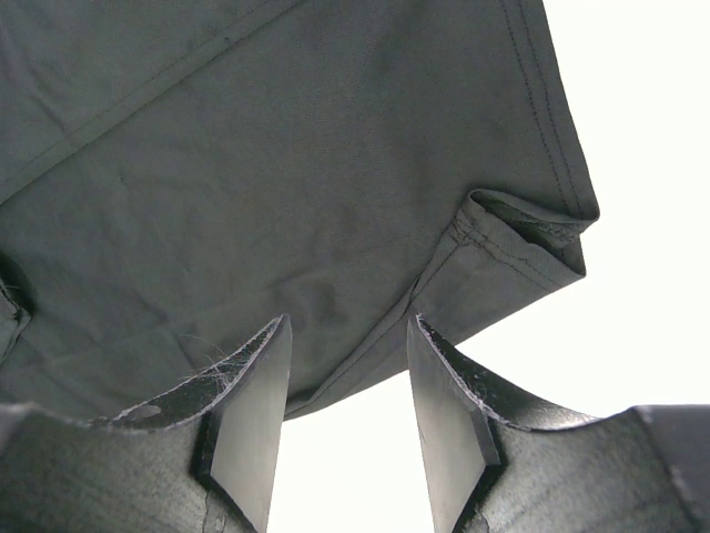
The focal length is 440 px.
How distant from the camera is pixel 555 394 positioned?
25.4 cm

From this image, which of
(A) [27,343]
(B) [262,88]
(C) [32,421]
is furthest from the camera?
(A) [27,343]

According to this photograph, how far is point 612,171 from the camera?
0.210m

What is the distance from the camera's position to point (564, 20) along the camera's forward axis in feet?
0.638

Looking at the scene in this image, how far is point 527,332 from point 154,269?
0.234m

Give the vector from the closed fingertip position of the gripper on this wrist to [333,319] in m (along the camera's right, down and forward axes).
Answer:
(-0.010, 0.011, 0.117)

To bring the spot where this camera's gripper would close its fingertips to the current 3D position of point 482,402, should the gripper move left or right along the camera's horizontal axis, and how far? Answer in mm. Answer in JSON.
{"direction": "right", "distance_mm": 25}

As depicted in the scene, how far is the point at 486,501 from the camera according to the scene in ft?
0.214

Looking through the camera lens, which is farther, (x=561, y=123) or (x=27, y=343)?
(x=27, y=343)

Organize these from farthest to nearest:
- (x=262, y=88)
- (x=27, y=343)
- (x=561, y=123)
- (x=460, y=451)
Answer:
(x=27, y=343), (x=262, y=88), (x=561, y=123), (x=460, y=451)

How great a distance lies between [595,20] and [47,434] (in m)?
0.240

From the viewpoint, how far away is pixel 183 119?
0.803 feet

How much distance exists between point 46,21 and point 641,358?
1.254 feet

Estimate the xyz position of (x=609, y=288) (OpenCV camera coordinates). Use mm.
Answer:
(136, 11, 228)

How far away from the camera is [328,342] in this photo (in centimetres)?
27.3

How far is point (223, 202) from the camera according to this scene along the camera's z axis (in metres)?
0.256

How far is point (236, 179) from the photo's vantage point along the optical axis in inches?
9.85

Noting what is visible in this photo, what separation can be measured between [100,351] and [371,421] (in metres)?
0.202

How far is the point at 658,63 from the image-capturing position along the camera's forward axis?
19.3 centimetres

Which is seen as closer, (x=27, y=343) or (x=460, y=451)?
(x=460, y=451)

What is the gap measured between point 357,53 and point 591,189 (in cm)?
13.5

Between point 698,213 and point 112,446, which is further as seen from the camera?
point 698,213

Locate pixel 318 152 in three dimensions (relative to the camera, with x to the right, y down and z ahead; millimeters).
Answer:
(-18, -62, 236)

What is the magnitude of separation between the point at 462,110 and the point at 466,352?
0.445 feet

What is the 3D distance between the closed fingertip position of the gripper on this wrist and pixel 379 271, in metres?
0.105

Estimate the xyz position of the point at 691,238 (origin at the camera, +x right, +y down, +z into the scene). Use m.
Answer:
(0.168, -0.015, 0.212)

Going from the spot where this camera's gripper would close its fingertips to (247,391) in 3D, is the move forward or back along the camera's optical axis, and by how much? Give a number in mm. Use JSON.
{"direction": "back", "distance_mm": 60}
